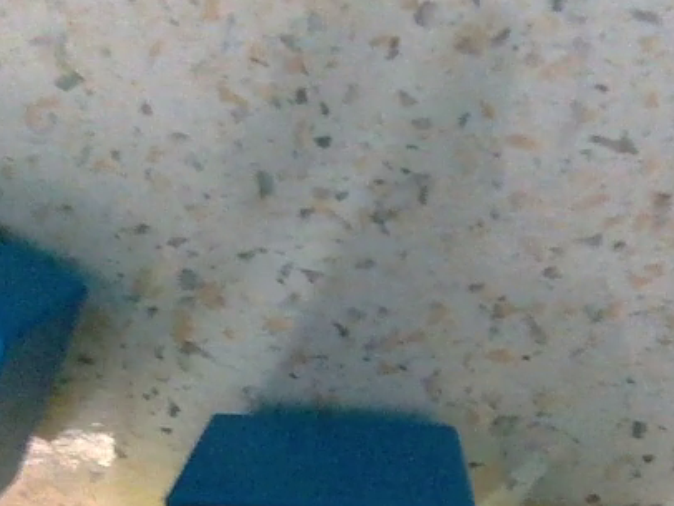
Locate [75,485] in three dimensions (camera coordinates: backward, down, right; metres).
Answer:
(-0.092, 0.034, -0.038)

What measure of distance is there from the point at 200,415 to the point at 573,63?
0.212ft

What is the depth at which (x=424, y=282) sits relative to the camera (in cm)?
8.2

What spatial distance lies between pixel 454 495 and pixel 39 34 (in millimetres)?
71

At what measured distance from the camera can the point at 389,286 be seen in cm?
8.2

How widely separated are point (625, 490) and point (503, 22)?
0.207 feet

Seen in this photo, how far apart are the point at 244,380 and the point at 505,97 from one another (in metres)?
0.049

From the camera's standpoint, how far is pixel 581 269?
8.0 cm

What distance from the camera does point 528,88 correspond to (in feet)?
0.250

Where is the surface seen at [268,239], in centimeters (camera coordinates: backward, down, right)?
(-8.2, -0.2, -0.9)

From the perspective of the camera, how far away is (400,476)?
0.072 meters

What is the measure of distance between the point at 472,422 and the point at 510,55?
1.82 inches

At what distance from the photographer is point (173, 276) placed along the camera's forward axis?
0.275 ft

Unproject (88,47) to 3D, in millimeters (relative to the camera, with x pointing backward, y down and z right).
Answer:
(-78, -24, -29)

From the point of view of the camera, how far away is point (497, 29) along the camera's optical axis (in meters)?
0.075

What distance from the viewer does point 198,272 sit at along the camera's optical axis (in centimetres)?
8.4

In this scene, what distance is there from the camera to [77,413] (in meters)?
0.089
